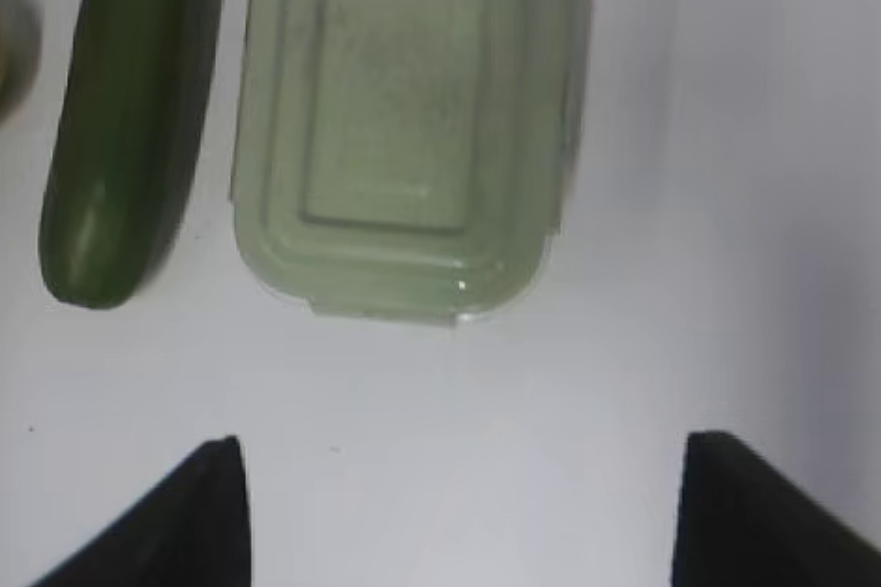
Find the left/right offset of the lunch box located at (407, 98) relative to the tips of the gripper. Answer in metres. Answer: left: 0.012 m
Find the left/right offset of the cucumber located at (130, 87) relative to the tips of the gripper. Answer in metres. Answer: left: 0.107 m
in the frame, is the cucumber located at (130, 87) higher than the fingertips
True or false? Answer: true
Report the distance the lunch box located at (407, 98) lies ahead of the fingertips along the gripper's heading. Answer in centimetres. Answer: 18.3 cm
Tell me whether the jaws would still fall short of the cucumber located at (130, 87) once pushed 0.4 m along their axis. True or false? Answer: false
